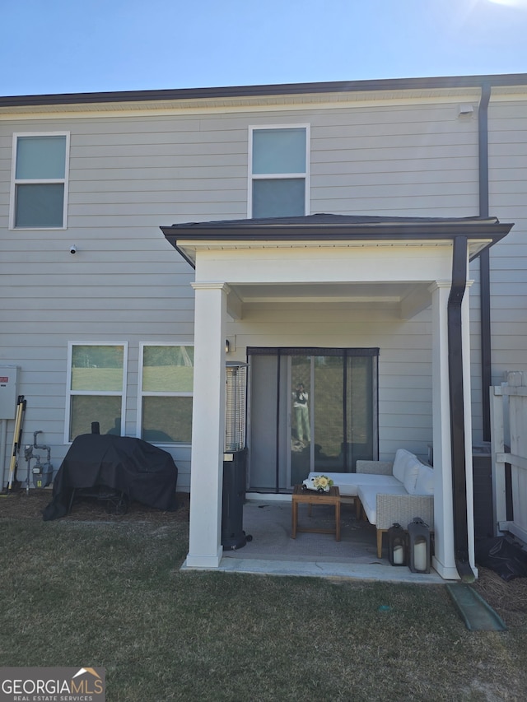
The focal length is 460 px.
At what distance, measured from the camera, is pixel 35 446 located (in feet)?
21.2

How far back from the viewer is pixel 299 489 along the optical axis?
5.06 m

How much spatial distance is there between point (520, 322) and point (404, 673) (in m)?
4.73

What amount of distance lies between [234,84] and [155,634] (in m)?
6.49

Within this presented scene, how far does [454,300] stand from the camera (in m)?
3.93

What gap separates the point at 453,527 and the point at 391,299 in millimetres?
2937

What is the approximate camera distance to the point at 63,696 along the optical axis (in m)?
2.49

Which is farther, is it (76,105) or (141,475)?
(76,105)

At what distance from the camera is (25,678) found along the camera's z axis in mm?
2549

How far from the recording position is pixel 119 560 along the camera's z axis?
420cm

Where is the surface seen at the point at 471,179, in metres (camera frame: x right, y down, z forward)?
(2.77, -2.28, 6.17)

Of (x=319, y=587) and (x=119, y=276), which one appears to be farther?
(x=119, y=276)

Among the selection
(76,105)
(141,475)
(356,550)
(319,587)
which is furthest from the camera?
(76,105)

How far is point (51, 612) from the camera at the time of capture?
327 centimetres

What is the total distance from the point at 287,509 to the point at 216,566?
2145mm

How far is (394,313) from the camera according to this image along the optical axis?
6.24 meters

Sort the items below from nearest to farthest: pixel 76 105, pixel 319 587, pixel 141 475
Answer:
pixel 319 587, pixel 141 475, pixel 76 105

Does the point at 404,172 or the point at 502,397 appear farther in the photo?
the point at 404,172

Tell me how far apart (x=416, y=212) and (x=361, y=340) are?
1.86 meters

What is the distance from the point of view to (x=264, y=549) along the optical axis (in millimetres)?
4492

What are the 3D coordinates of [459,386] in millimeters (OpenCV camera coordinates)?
(1655, 300, 3924)

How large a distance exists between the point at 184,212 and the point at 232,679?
18.3 ft

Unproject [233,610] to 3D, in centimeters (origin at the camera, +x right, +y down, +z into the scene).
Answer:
(-22, 186, 332)
